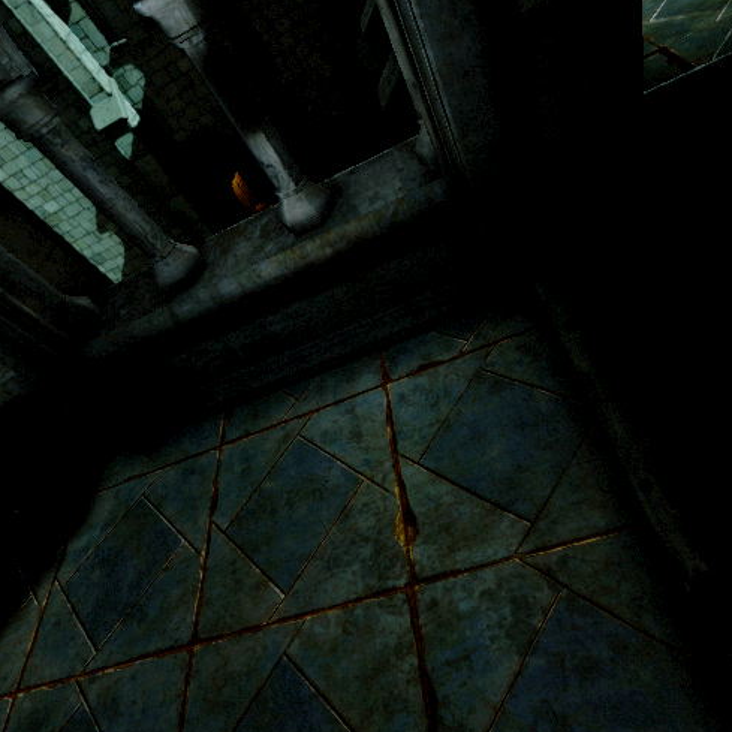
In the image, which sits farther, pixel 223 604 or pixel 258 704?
pixel 223 604

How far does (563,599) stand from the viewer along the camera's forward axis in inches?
79.6

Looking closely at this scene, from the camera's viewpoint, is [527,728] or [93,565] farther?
[93,565]

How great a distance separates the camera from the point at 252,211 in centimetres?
1839

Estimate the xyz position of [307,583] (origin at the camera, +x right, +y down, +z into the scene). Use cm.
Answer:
(-32, 122, 266)

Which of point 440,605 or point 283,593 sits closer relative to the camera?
point 440,605

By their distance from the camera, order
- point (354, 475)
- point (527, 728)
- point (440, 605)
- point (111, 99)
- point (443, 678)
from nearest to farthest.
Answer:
point (527, 728) < point (443, 678) < point (440, 605) < point (354, 475) < point (111, 99)

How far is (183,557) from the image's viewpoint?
3183mm

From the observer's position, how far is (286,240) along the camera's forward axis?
10.2ft

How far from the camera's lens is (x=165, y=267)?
3221mm

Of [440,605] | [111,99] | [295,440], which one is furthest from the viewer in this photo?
[111,99]

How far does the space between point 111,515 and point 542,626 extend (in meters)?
3.23

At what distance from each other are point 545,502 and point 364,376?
1.58 meters

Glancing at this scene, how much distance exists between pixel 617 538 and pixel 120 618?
3.01 m

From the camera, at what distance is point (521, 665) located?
1.94 metres

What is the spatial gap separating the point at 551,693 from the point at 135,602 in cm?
259

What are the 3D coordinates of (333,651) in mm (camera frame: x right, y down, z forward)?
(-158, 1441, 2356)

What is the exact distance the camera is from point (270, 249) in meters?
3.12

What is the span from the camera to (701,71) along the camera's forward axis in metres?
2.89

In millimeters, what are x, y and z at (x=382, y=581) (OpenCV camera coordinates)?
(94, 1137, 2461)

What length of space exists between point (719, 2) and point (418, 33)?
2.76 metres

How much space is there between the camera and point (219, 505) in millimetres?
3325

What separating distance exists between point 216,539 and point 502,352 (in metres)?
2.21
